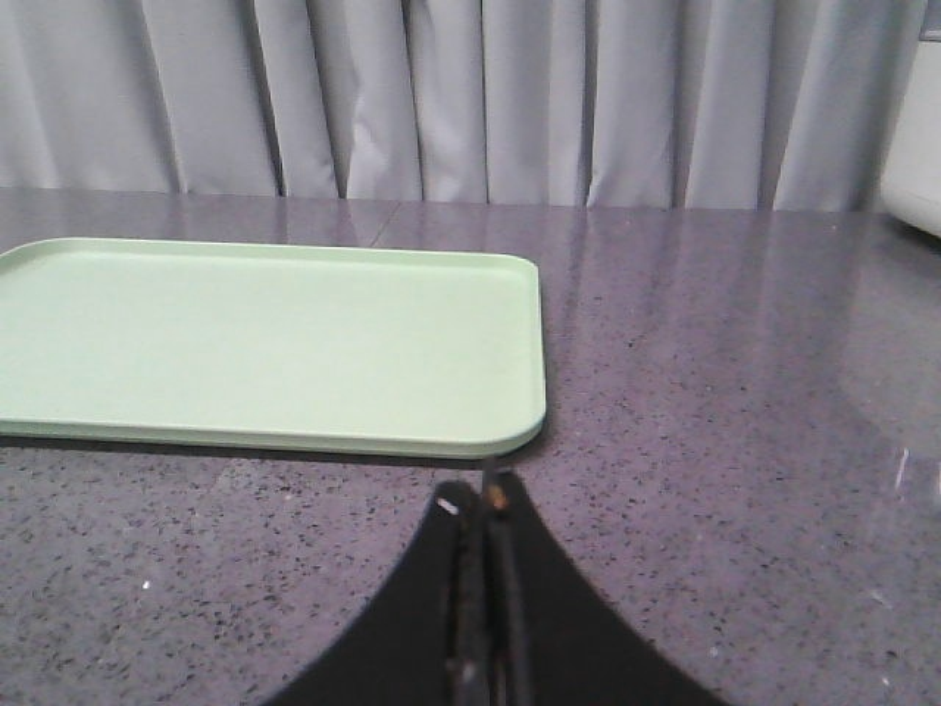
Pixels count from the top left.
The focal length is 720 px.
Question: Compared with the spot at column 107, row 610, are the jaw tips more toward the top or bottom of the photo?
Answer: top

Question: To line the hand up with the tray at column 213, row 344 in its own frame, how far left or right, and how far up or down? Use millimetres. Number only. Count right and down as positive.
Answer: -144, 74

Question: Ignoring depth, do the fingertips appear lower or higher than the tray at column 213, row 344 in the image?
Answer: lower

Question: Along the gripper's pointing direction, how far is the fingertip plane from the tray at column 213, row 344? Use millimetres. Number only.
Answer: 274

